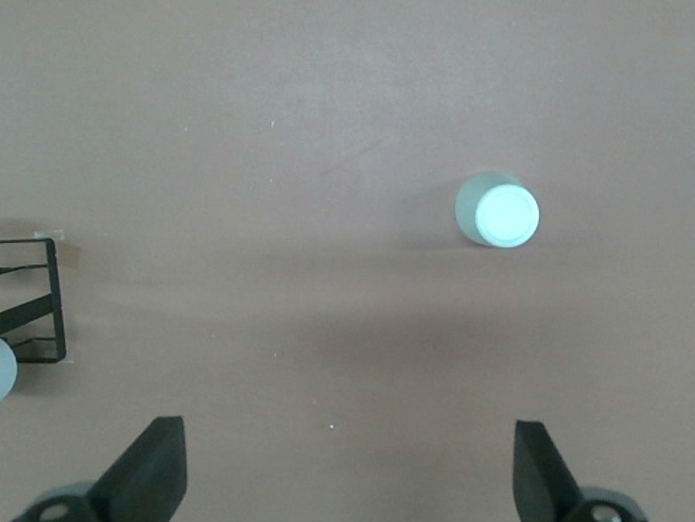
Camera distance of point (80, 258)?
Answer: 60.3 centimetres or so.
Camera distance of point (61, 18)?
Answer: 56.0 centimetres or so.
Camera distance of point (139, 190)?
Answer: 58.6 centimetres or so.
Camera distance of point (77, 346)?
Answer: 62.1 centimetres or so.
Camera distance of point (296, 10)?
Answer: 54.1 centimetres or so.
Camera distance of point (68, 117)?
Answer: 57.8 centimetres or so.
